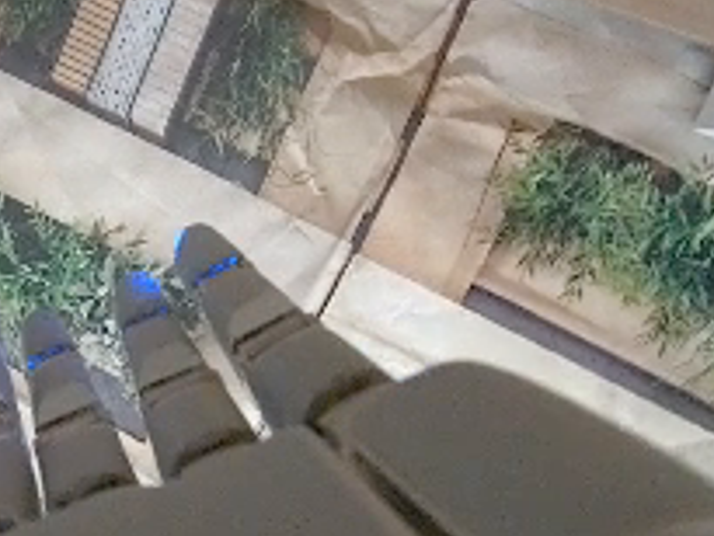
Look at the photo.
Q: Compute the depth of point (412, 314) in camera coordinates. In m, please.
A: 0.581 metres.
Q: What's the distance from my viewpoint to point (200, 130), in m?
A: 0.547 metres.
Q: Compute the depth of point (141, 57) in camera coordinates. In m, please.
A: 0.532 metres.
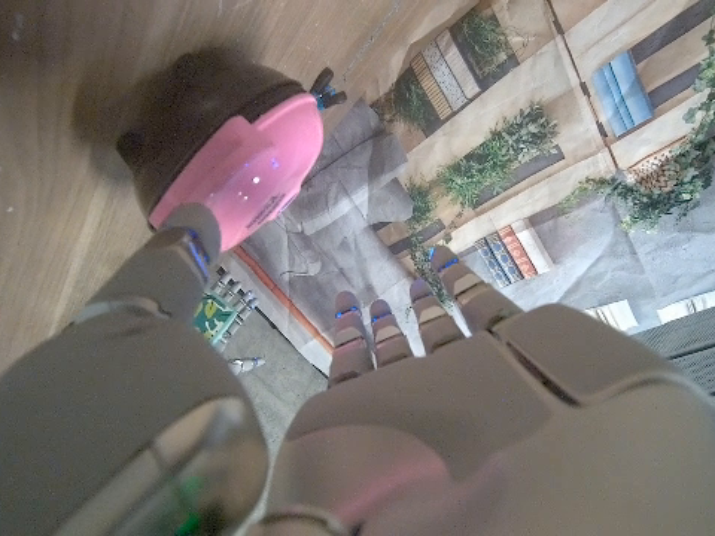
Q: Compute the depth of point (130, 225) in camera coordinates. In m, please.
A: 0.295 metres.
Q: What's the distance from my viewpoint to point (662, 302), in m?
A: 0.694 metres.
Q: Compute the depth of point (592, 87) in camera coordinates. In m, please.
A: 0.564 metres.
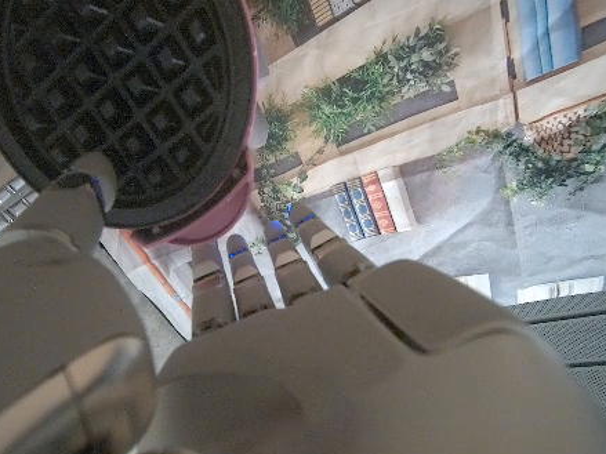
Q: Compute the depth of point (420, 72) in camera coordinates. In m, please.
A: 0.556 metres.
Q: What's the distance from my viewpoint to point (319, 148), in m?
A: 0.643 metres.
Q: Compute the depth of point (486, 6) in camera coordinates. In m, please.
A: 0.499 metres.
